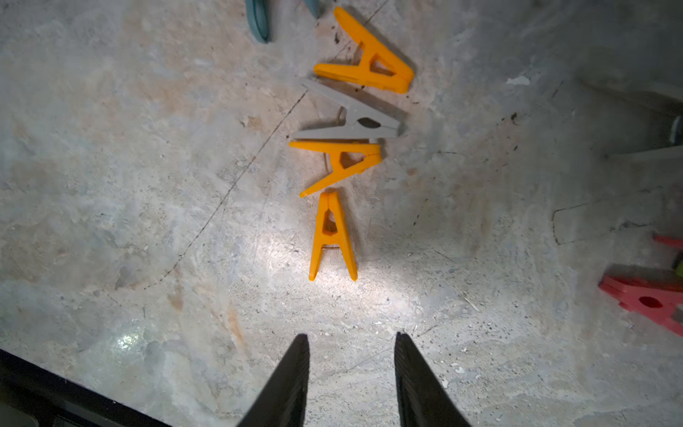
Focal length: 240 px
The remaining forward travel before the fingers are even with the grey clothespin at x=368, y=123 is 3.0 in.
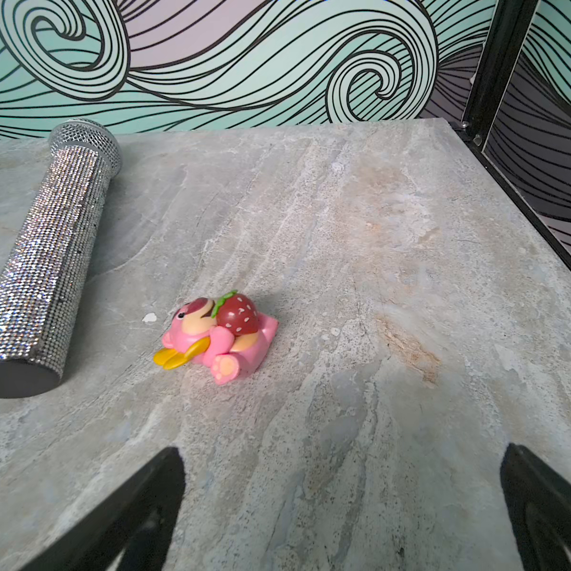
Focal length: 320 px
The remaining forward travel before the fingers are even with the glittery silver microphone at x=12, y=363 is 2.5 in.
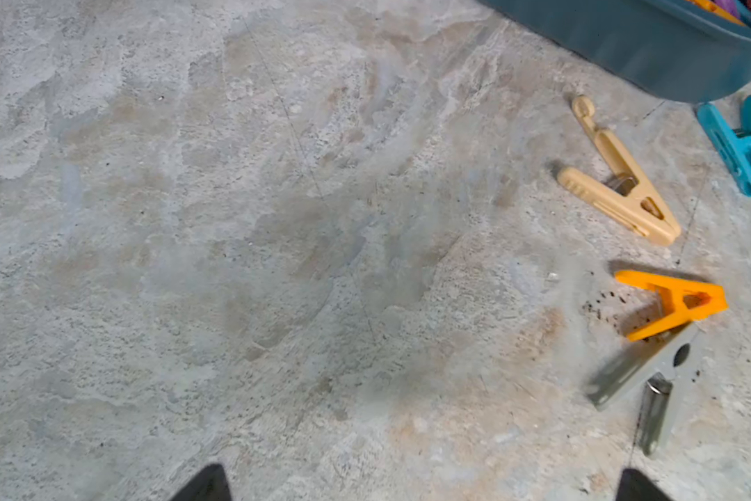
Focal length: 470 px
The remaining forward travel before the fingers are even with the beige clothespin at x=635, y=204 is 5.1 in.
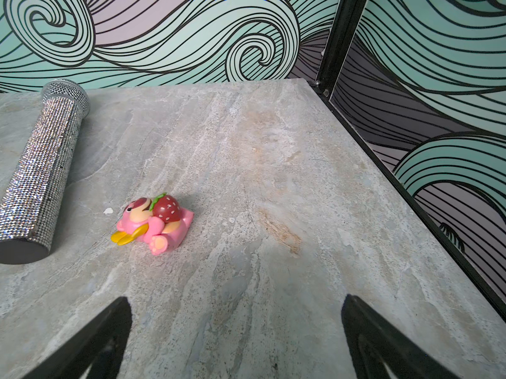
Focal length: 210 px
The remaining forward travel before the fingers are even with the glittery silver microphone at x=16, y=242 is 2.5 in.
